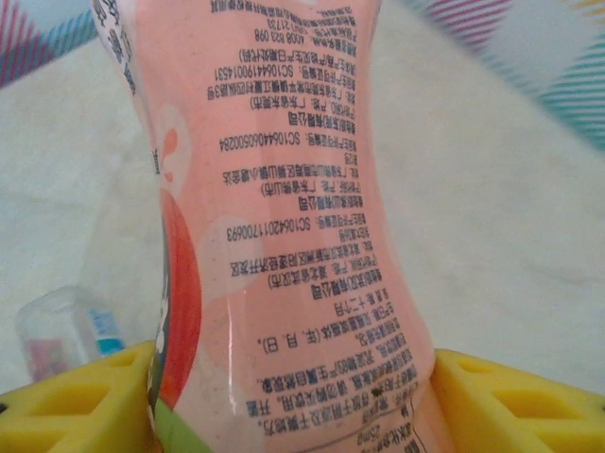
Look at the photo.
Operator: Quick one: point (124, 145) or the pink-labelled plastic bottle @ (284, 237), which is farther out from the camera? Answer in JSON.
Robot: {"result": "point (124, 145)"}
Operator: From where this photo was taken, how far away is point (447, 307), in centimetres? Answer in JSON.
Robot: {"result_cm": 32.0}
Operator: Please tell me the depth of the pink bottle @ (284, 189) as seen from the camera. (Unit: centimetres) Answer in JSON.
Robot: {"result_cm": 6.1}
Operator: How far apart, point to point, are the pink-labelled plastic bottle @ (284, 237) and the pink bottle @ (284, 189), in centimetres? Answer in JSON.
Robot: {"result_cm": 0.8}
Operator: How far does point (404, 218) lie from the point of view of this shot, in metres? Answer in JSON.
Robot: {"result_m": 0.349}
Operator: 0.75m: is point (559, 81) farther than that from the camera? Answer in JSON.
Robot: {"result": false}
